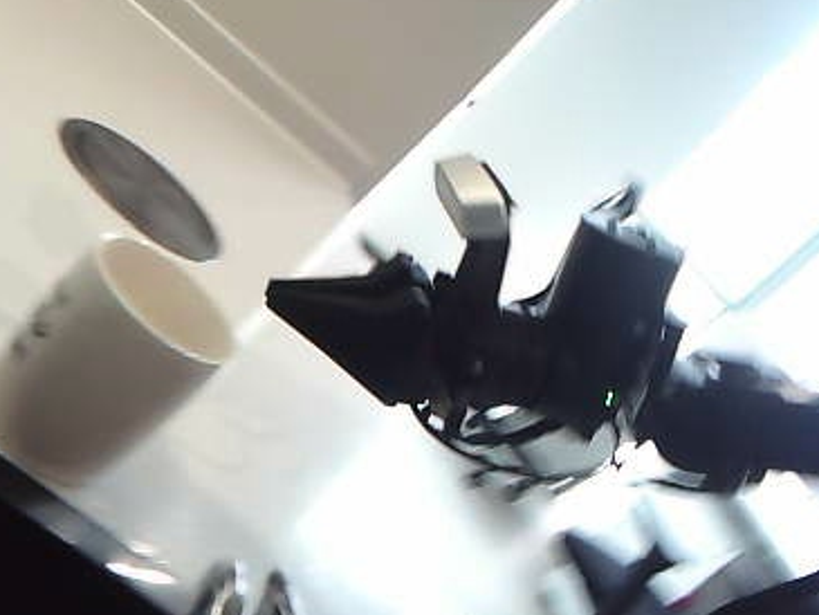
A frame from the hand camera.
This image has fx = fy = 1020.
Does the white ceramic cylindrical mug span less than 3 cm in width? No.
Seen from the camera, does the white ceramic cylindrical mug have to move closer or farther to get over to the round metal disc? farther
To get to the white ceramic cylindrical mug, what vertical direction in the photo does the round metal disc need to move in? down
